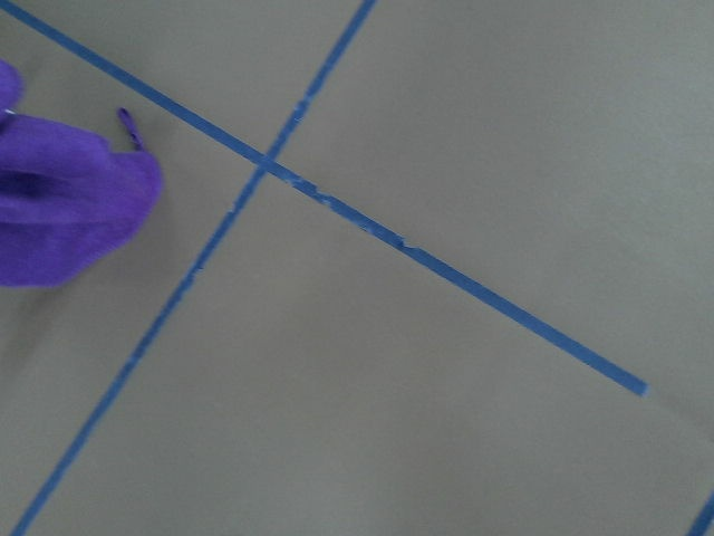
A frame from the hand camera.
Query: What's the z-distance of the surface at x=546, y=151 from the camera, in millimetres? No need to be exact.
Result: Approx. 378 millimetres
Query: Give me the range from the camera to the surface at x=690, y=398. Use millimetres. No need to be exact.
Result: Approx. 343 millimetres
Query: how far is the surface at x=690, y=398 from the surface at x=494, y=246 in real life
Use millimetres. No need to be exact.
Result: Approx. 162 millimetres
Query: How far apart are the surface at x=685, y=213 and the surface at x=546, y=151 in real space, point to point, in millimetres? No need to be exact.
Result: Approx. 104 millimetres
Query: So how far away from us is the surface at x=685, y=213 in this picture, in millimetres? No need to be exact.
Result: Approx. 359 millimetres
